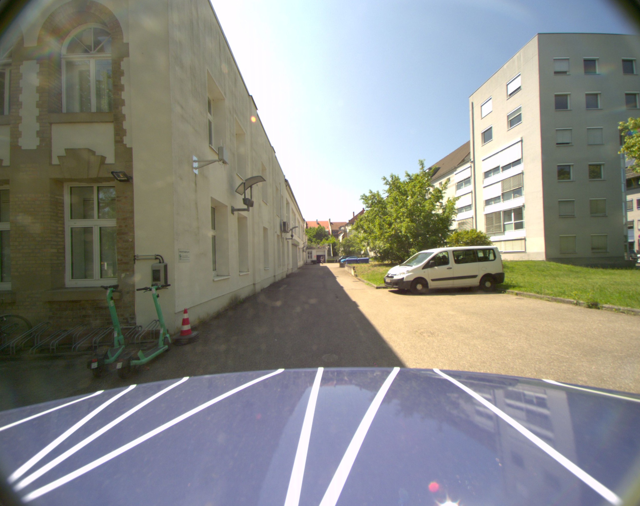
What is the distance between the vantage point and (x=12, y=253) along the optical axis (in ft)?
14.7

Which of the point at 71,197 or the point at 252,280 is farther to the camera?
the point at 252,280

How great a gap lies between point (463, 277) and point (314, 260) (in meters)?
42.3

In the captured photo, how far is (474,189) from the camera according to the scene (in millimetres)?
26579

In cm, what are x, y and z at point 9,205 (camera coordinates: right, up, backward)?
(-717, 115, -517)

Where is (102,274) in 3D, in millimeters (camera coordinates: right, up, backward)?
(-5074, -440, -5218)

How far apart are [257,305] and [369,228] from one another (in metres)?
13.0

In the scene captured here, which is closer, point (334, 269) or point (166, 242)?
point (166, 242)

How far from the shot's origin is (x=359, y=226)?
20.7m

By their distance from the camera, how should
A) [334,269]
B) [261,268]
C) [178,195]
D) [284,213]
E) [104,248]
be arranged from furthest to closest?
[334,269] → [284,213] → [261,268] → [104,248] → [178,195]

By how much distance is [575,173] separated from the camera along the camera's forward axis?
19.3 m

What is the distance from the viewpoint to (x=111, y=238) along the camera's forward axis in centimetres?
450

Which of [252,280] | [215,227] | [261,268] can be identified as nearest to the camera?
[215,227]

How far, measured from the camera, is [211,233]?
711 cm

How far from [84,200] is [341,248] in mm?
63859

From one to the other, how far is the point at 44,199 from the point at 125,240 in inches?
72.5

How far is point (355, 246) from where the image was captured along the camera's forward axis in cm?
6530

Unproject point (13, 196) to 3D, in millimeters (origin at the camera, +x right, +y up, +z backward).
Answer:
(-6128, 1180, -4481)

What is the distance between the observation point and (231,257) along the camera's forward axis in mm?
7510

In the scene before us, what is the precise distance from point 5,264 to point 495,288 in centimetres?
1520

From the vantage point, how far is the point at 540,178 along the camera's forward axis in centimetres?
1946

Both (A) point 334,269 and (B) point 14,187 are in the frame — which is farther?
(A) point 334,269

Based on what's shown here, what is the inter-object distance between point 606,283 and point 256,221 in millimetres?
16592
